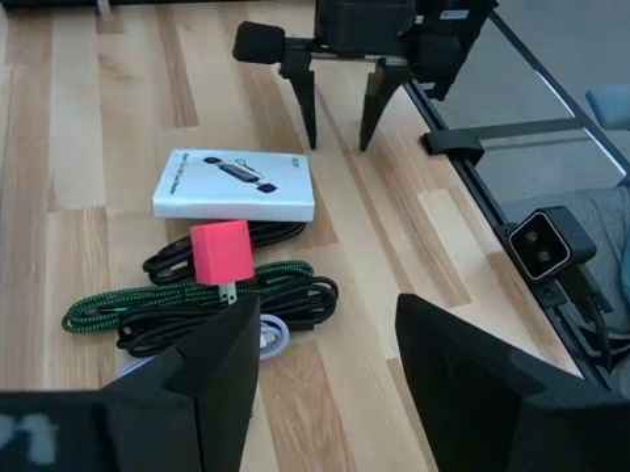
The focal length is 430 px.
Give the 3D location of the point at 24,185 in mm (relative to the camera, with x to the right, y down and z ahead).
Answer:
(-236, -41, 332)

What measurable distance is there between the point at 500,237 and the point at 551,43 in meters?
2.58

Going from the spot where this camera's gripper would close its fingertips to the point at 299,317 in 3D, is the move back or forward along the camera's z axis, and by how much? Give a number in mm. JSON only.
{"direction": "forward", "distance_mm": 185}

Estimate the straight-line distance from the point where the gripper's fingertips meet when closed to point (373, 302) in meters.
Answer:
0.22

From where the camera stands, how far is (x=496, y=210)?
401 mm

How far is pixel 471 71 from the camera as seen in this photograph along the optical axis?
2.14 m

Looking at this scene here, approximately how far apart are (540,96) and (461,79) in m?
0.40

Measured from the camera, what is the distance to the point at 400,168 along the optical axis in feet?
1.35

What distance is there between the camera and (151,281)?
0.972 feet

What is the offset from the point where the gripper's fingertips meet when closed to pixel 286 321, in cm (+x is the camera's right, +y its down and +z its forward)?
(-2.4, 3.8, 17.9)

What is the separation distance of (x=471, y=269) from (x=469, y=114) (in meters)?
1.77

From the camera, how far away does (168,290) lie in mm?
287

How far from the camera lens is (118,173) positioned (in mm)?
353

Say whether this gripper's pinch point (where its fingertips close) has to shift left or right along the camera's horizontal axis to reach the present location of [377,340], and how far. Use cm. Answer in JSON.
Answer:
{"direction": "right", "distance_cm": 4.0}

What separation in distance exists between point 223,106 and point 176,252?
0.617ft

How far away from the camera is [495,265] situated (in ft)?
1.20

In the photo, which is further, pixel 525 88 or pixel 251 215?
pixel 525 88

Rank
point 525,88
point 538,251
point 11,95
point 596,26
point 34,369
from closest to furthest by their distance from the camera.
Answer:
1. point 34,369
2. point 538,251
3. point 11,95
4. point 525,88
5. point 596,26

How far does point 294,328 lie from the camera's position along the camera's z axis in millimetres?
291

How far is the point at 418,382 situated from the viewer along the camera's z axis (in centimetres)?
9.3

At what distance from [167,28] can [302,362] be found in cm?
40.9

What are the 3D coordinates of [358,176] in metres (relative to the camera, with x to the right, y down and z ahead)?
(0.040, -0.055, 0.396)

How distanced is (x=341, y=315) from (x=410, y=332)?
8.70 inches

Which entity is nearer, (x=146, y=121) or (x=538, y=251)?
(x=538, y=251)

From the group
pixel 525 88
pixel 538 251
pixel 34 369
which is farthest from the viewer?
pixel 525 88

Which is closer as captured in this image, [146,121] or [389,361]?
[389,361]

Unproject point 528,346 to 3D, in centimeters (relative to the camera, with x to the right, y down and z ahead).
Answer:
(16.1, 8.4, 32.6)
